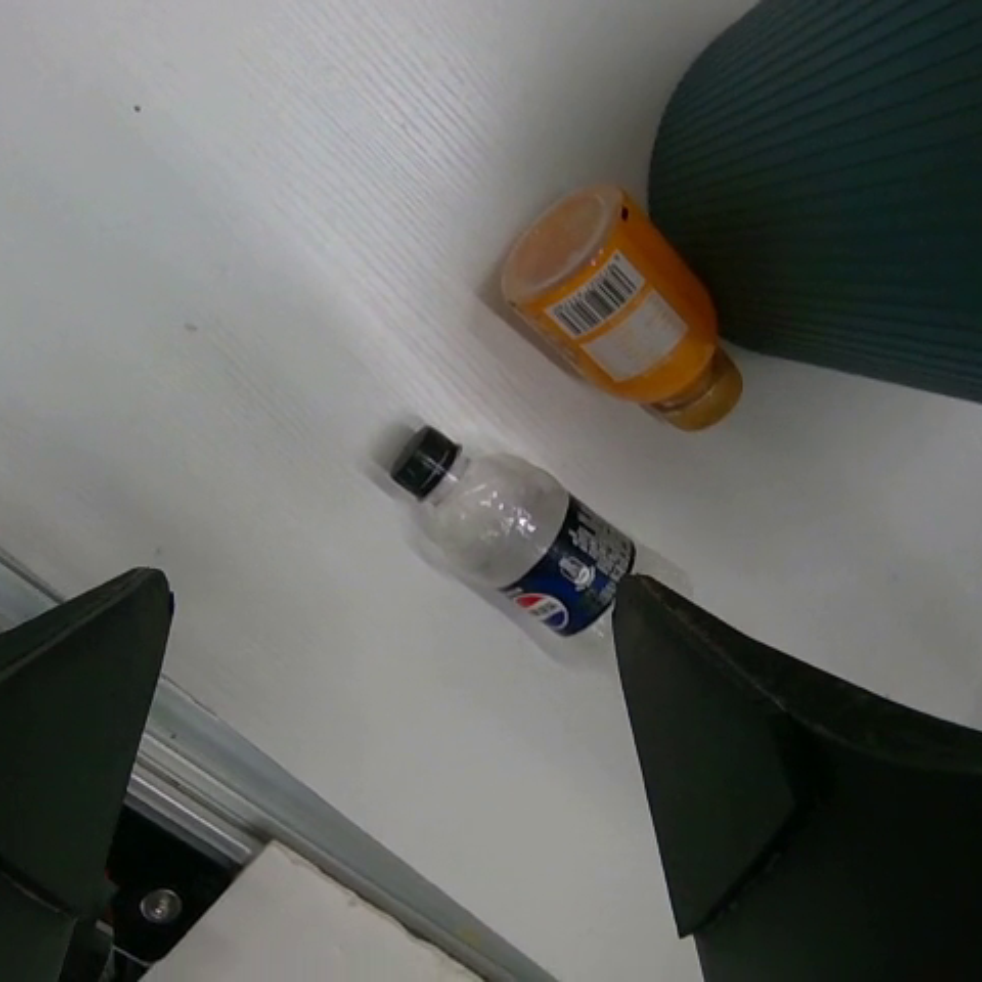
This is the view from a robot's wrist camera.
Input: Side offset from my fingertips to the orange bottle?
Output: From here, 7.3 cm right.
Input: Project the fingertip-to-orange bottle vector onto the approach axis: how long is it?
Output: 18.3 cm.
